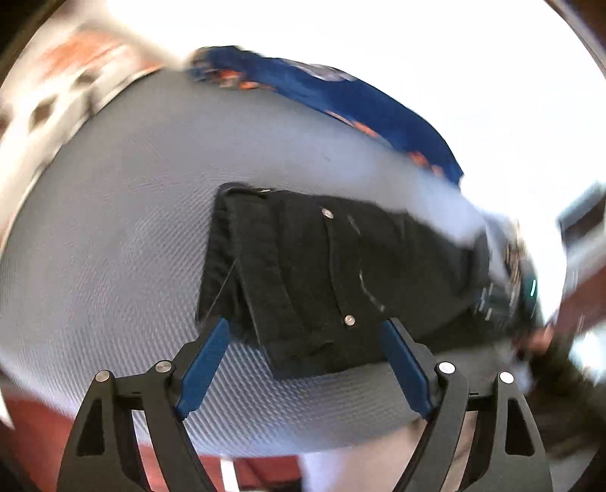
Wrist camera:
<question>Next, the distance between the surface at (377, 354) and the surface at (268, 374).</question>
<answer>About 11.9 cm apart.</answer>
<question>farther from camera: the surface at (131, 315) or the surface at (167, 197)?</question>
<answer>The surface at (167, 197) sits farther back.</answer>
<question>what is distance between the surface at (345, 232) and the surface at (167, 197)</question>
<answer>approx 20.7 cm</answer>
<question>Give me the depth of the surface at (377, 354).</question>
<answer>Roughly 22.7 cm.</answer>
